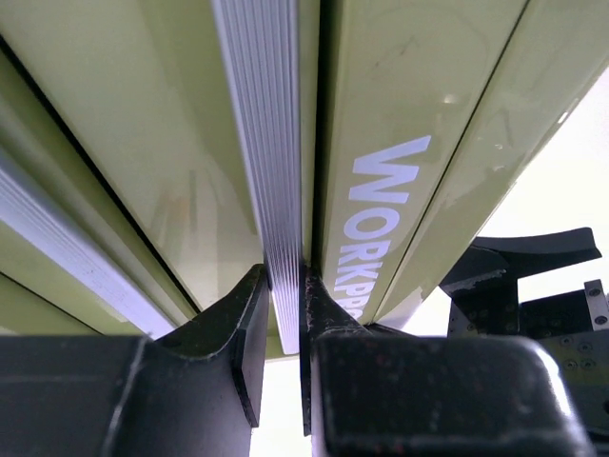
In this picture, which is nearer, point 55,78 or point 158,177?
point 55,78

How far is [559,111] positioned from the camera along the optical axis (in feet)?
0.278

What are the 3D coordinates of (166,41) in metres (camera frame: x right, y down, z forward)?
(-0.024, -0.035, 0.068)

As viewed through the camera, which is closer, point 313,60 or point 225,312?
point 313,60

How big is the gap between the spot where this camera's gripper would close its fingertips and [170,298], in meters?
0.051

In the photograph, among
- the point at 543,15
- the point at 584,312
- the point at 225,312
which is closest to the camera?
the point at 543,15

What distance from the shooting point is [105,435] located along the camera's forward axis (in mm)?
32

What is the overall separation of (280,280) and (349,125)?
3.10 inches

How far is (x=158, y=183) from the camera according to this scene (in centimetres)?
10.3

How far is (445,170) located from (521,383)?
77mm

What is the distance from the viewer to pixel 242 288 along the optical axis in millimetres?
113

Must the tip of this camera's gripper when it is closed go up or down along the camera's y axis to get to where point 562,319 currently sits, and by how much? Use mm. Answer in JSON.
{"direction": "down", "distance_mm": 37}

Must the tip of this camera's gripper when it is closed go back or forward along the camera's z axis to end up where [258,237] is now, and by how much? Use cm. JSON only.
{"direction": "back", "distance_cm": 2.0}

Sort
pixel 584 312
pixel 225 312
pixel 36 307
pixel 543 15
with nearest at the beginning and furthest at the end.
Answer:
pixel 543 15, pixel 225 312, pixel 36 307, pixel 584 312

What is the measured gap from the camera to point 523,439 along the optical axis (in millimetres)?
29

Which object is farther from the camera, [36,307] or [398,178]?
[36,307]

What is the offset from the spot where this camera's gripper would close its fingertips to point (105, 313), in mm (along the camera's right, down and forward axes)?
(-85, 22, 26)

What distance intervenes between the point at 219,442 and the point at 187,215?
68 millimetres

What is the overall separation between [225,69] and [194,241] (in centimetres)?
7.2

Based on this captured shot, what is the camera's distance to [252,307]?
0.099 m

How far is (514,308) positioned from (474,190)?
0.575ft

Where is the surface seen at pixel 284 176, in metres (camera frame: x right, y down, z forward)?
(-0.003, -0.014, 0.095)

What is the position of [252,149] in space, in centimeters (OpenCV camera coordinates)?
(-1.1, -1.9, 8.8)

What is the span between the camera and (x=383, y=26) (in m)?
0.063

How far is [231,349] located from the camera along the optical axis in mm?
71

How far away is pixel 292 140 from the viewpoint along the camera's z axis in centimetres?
8.6
